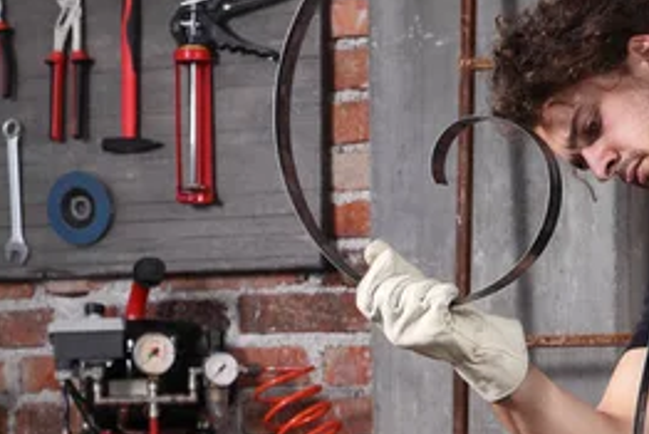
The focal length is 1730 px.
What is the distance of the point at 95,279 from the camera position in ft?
9.58

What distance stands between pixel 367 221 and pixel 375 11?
0.33 m

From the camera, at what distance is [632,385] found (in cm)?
215

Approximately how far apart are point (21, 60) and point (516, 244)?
36.8 inches

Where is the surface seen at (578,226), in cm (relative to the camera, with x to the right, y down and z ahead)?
(37, 1, 255)

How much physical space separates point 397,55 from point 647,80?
67 cm

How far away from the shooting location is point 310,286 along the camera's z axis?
9.15ft

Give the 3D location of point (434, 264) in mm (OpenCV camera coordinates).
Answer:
(166, 71, 2615)

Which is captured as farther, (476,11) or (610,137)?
(476,11)

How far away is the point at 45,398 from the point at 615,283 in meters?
1.00

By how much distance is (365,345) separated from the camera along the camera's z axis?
9.01 ft

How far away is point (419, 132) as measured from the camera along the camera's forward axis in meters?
2.66

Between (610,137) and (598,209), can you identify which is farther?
(598,209)

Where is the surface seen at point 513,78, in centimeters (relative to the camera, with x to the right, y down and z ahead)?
(23, -17, 211)

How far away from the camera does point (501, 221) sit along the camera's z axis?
8.58 ft

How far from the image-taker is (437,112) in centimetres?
266

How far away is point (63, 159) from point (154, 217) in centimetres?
20

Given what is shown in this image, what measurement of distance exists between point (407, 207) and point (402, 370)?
0.82 ft

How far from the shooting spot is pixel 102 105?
291cm

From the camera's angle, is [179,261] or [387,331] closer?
[387,331]

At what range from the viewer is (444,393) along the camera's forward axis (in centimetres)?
260
